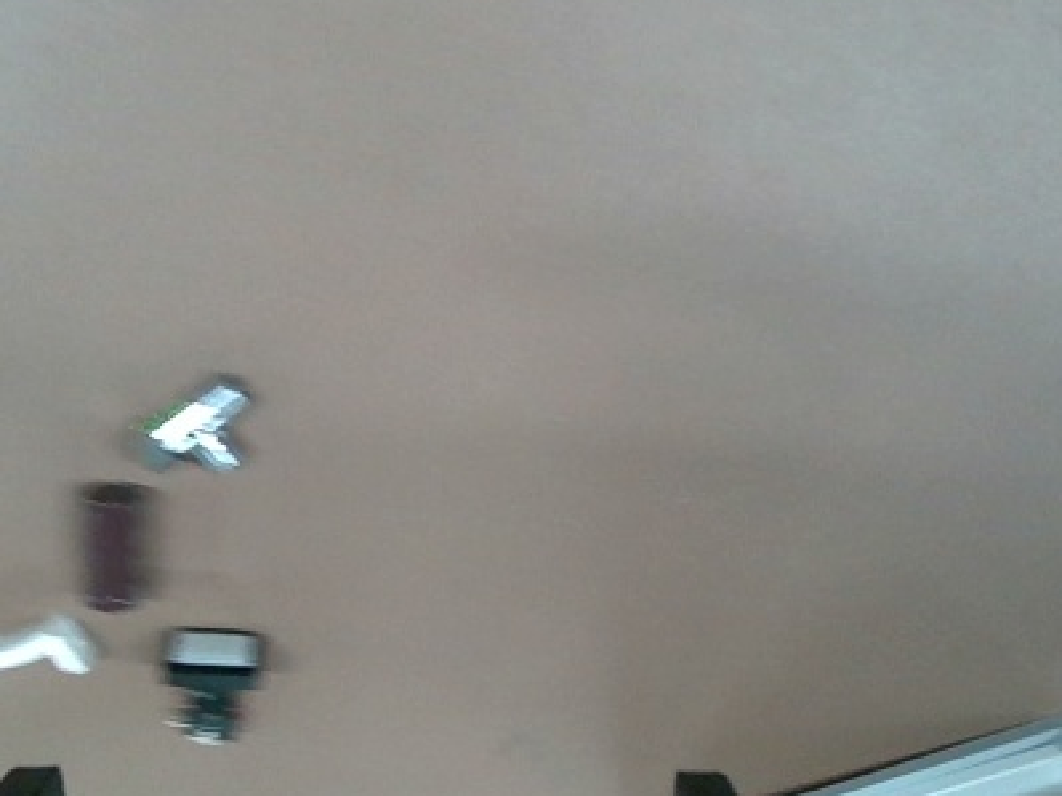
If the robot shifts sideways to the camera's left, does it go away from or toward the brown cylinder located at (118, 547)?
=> toward
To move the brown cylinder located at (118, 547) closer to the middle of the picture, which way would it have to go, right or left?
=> right
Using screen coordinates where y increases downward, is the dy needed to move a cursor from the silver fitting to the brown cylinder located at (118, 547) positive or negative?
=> positive
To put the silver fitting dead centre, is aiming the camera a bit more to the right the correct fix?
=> no
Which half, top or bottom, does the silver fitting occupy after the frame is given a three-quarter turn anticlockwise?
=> top
